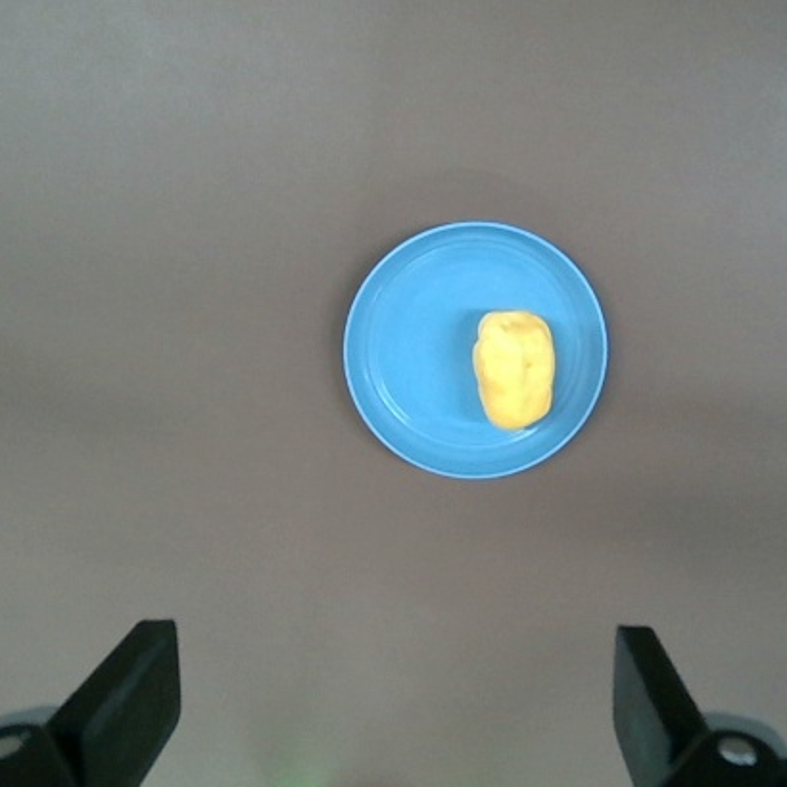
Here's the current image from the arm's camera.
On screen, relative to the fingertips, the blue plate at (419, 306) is higher.
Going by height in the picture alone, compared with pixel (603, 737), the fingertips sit higher.
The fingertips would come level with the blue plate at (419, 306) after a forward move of 41 cm.
